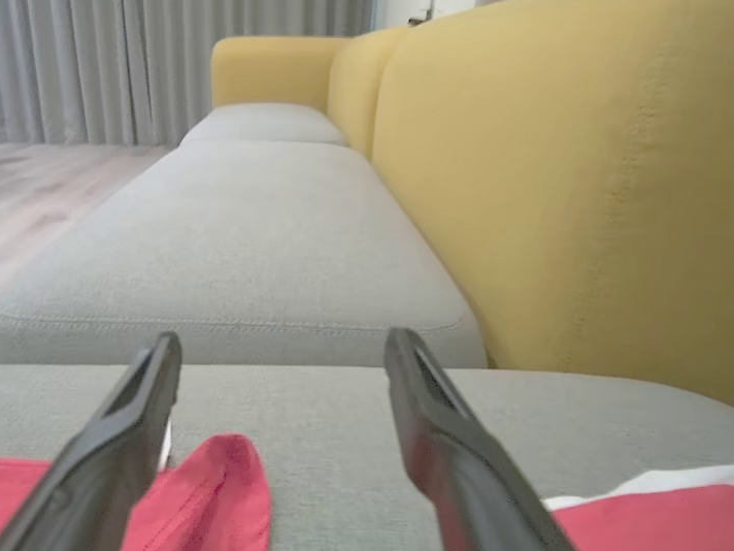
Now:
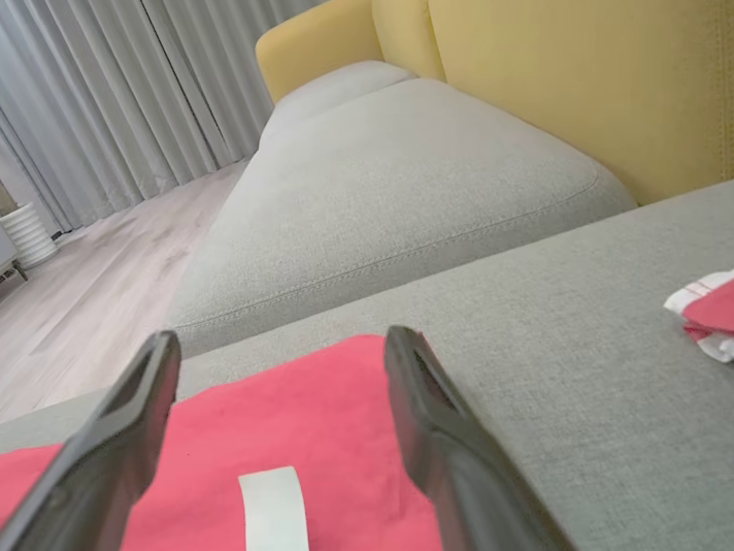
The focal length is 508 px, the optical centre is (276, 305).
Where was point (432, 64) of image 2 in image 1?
[365, 140]
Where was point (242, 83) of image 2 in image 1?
[190, 72]
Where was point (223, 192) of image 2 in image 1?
[127, 172]
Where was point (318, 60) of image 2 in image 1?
[268, 85]
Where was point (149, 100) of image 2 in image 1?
[89, 47]
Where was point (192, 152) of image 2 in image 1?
[114, 116]
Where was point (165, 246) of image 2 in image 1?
[47, 200]
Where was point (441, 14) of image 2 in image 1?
[388, 100]
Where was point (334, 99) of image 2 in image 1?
[268, 131]
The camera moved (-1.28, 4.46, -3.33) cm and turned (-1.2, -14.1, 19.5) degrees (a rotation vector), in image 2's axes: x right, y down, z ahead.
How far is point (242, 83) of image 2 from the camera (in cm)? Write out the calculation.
Match in image 1: (190, 72)
Lens distortion: small
Corrected for the turn = (190, 72) rotated by (1.2, 14.1, -19.5) degrees = (240, 87)
Parallax in y = 87 - 83 = 4 px, too small to triangulate
Depth by eye ≈ 339.4 cm
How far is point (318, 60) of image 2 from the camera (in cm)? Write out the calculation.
Match in image 1: (268, 85)
Lens distortion: small
Corrected for the turn = (268, 85) rotated by (1.2, 14.1, -19.5) degrees = (316, 65)
Parallax in y = 65 - 60 = 5 px, too small to triangulate
Depth by eye ≈ 254.1 cm
